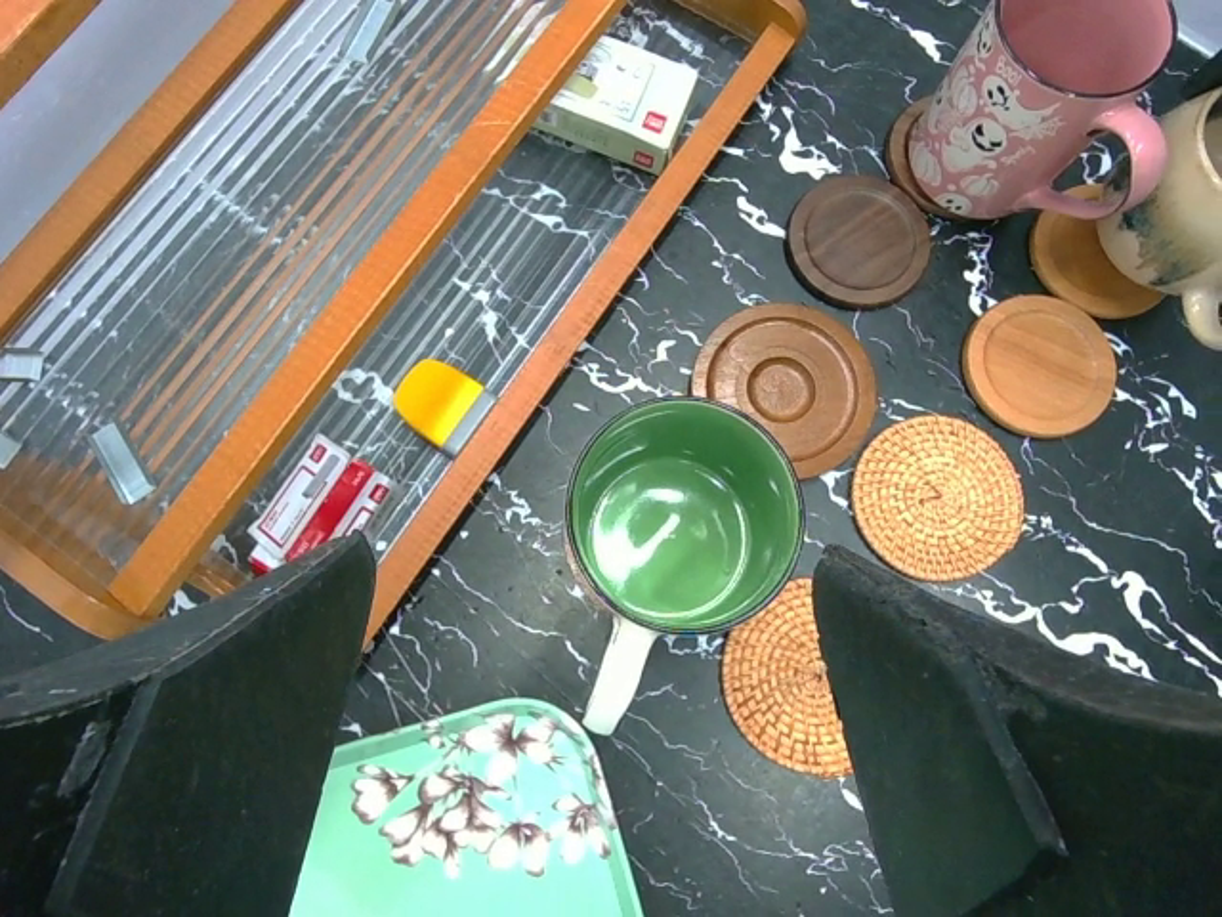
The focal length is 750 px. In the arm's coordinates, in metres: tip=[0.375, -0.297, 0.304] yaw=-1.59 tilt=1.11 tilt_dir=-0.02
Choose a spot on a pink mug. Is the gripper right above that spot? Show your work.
Pink mug: at (969, 144)
Spot straight below the gripper: (589, 616)
Error right in the image ≈ 0.206 m
Error up in the image ≈ 0.253 m
Image right, in the arm's axes = (cos(yaw), sin(yaw)) = (cos(-1.59), sin(-1.59)) = (-0.019, -1.000)
Image up, in the arm's axes = (-sin(yaw), cos(yaw)) = (1.000, -0.019)
Move = error right × image right + error up × image up = 0.206 × (-0.019, -1.000) + 0.253 × (1.000, -0.019) = (0.249, -0.211) m
Target = tip + move = (0.375, -0.297) + (0.249, -0.211) = (0.624, -0.508) m
Length of the move = √(0.249² + (-0.211)²) = 0.326 m
Lined up (within 0.02 m)? 0.326 ≥ 0.02, so no
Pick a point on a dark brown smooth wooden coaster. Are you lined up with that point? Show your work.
Dark brown smooth wooden coaster: at (783, 363)
Spot straight below the gripper: (589, 616)
Error right in the image ≈ 0.114 m
Error up in the image ≈ 0.148 m
Image right, in the arm's axes = (cos(yaw), sin(yaw)) = (cos(-1.59), sin(-1.59)) = (-0.019, -1.000)
Image up, in the arm's axes = (-sin(yaw), cos(yaw)) = (1.000, -0.019)
Move = error right × image right + error up × image up = 0.114 × (-0.019, -1.000) + 0.148 × (1.000, -0.019) = (0.146, -0.117) m
Target = tip + move = (0.375, -0.297) + (0.146, -0.117) = (0.521, -0.414) m
Length of the move = √(0.146² + (-0.117)²) = 0.187 m
Lined up (within 0.02 m)? 0.187 ≥ 0.02, so no
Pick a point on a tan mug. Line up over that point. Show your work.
Tan mug: at (1165, 243)
Spot straight below the gripper: (589, 616)
Error right in the image ≈ 0.302 m
Error up in the image ≈ 0.192 m
Image right, in the arm's axes = (cos(yaw), sin(yaw)) = (cos(-1.59), sin(-1.59)) = (-0.019, -1.000)
Image up, in the arm's axes = (-sin(yaw), cos(yaw)) = (1.000, -0.019)
Move = error right × image right + error up × image up = 0.302 × (-0.019, -1.000) + 0.192 × (1.000, -0.019) = (0.186, -0.306) m
Target = tip + move = (0.375, -0.297) + (0.186, -0.306) = (0.561, -0.603) m
Length of the move = √(0.186² + (-0.306)²) = 0.358 m
Already lined up (within 0.02 m)? 0.358 ≥ 0.02, so no
